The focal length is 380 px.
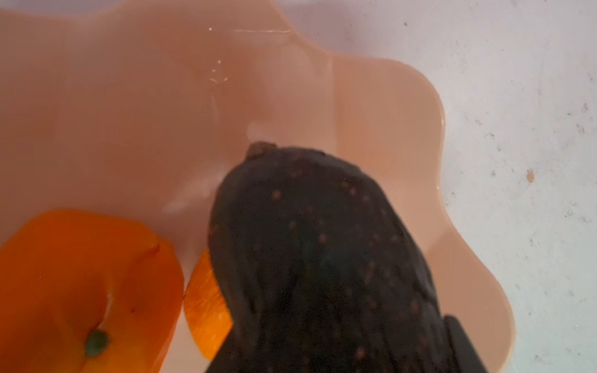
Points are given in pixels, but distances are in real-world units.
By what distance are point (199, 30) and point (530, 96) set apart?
0.209 m

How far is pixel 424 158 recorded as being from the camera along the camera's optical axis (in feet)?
0.536

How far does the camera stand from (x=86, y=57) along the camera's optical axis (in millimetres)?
154

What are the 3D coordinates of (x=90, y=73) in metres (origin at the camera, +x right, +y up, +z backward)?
(-0.084, 0.044, -0.159)

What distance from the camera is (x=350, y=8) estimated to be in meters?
0.217

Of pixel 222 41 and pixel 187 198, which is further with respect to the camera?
pixel 187 198

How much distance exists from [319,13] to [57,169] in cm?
15.1

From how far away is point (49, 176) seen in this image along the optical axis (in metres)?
0.172

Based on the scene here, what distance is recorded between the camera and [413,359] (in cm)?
6.6

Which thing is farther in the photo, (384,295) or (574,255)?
(574,255)

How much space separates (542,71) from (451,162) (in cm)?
9.1

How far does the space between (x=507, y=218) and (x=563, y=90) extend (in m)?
0.093

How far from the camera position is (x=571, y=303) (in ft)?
0.777

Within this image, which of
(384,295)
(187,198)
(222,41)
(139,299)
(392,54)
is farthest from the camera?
(392,54)

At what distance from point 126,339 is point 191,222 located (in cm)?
6.9

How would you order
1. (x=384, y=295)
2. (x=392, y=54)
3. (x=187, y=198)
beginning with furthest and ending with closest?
(x=392, y=54) > (x=187, y=198) > (x=384, y=295)

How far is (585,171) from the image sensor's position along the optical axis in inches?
9.44

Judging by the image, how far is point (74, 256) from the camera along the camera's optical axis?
0.130 meters

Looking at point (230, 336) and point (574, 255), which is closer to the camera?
point (230, 336)

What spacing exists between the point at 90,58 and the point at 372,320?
5.83 inches

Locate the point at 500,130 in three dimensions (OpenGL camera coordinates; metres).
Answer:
(0.129, 0.033, -0.231)

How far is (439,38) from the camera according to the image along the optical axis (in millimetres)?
225

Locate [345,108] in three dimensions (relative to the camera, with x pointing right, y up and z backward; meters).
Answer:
(0.022, 0.034, -0.170)
